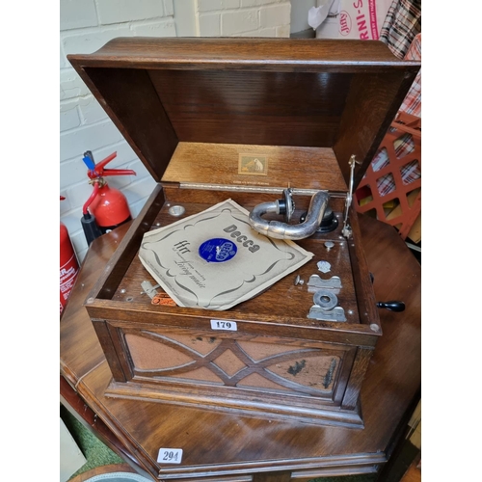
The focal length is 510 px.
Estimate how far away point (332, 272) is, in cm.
77.6
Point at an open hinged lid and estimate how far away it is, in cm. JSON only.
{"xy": [250, 95], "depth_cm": 81.7}
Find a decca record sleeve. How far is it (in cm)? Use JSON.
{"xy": [218, 257], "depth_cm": 77.1}
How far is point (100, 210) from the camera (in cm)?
100.6
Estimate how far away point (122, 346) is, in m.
0.722
